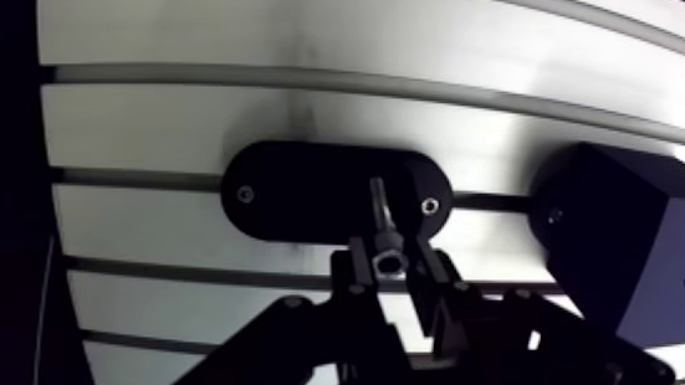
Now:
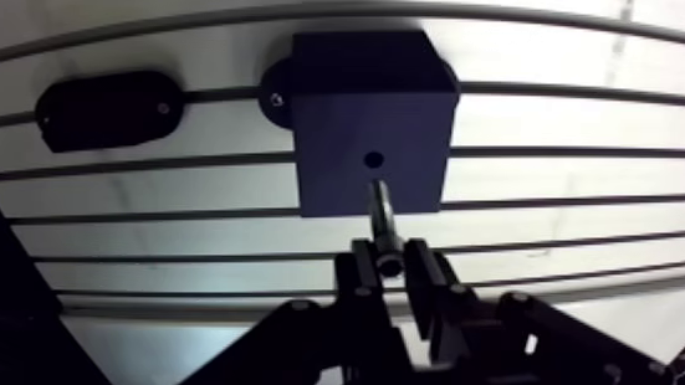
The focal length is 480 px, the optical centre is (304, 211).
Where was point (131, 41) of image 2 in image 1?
[403, 107]
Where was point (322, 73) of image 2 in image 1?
[658, 179]
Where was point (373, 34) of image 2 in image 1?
[644, 152]
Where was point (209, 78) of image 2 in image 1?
[479, 178]
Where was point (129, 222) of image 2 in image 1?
hidden
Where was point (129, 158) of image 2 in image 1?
hidden
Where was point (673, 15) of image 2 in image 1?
out of view
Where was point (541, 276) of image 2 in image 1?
out of view
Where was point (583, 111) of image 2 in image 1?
out of view
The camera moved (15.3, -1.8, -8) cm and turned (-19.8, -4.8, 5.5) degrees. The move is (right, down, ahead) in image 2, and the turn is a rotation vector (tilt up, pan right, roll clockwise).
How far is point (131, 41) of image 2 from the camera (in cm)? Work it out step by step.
In image 1: (403, 107)
Lens distortion: too large to triangulate
Depth ≈ 25.3 cm
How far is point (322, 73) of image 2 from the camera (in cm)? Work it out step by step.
In image 1: (658, 179)
Lens distortion: too large to triangulate
Depth ≈ 21.5 cm
